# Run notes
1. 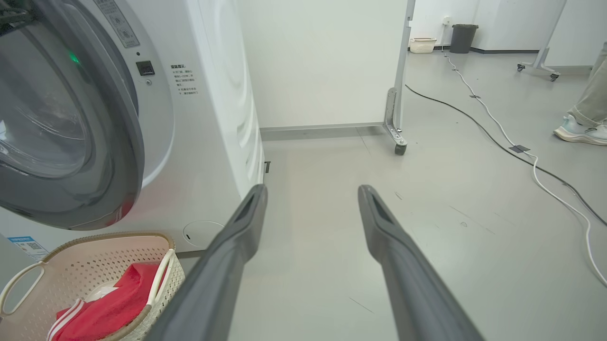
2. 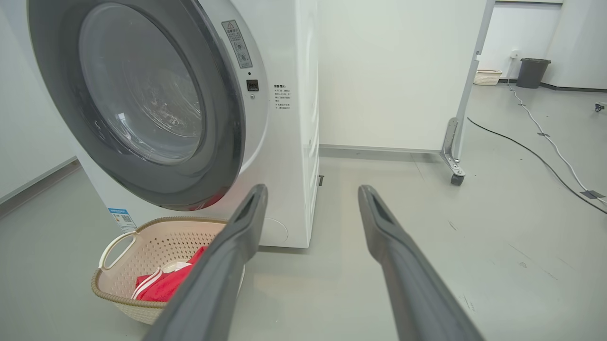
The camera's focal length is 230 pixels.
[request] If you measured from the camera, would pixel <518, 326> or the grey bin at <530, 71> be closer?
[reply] pixel <518, 326>
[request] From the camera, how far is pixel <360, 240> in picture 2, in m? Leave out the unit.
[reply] 0.696
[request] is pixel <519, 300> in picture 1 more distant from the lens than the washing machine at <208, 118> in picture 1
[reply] yes
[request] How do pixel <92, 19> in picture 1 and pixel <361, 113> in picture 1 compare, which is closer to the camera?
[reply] pixel <92, 19> in picture 1
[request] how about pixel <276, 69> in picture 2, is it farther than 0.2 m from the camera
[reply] yes
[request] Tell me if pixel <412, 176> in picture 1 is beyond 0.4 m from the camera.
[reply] yes
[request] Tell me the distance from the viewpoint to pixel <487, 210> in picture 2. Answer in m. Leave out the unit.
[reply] 0.782
